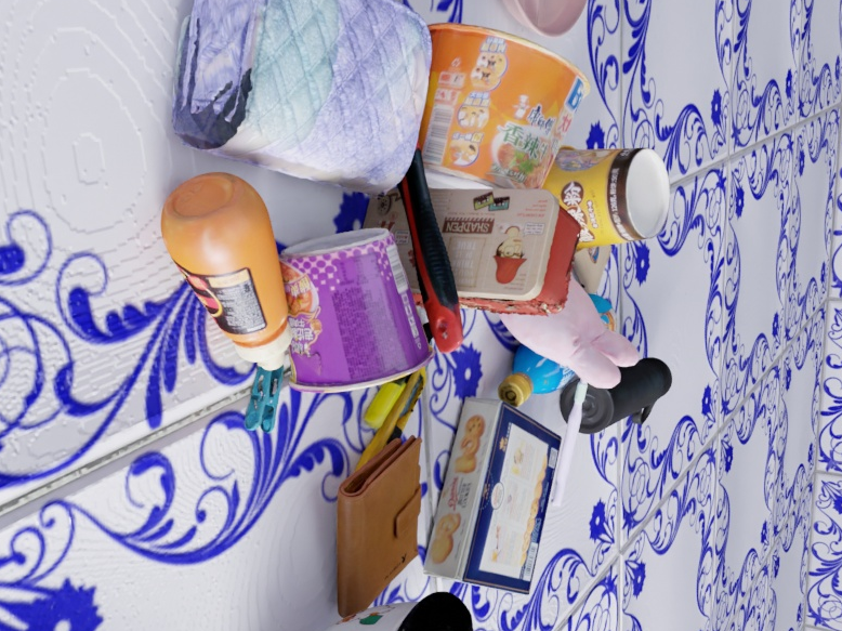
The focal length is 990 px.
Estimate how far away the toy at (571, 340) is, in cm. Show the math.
Edges: (501, 316), (641, 357)
Real span ~ 14.9 cm
Span in pixels = sqrt((641 - 501)**2 + (357 - 316)**2) = 146 px
Distance from the camera = focal length * real span / span in pixels = 990 * 14.9 / 146 = 101.0 cm
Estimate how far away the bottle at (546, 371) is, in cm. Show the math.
Edges: (498, 395), (612, 311)
Real span ~ 15.5 cm
Span in pixels = sqrt((612 - 498)**2 + (395 - 311)**2) = 142 px
Distance from the camera = focal length * real span / span in pixels = 990 * 15.5 / 142 = 108.1 cm
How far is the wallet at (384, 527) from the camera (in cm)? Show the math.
Edges: (417, 437), (342, 617)
Real span ~ 16.4 cm
Span in pixels = sqrt((417 - 342)**2 + (617 - 437)**2) = 195 px
Distance from the camera = focal length * real span / span in pixels = 990 * 16.4 / 195 = 83.3 cm
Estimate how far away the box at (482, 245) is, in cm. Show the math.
Edges: (363, 224), (579, 225)
Real span ~ 17.0 cm
Span in pixels = sqrt((579 - 363)**2 + (225 - 224)**2) = 216 px
Distance from the camera = focal length * real span / span in pixels = 990 * 17.0 / 216 = 77.9 cm
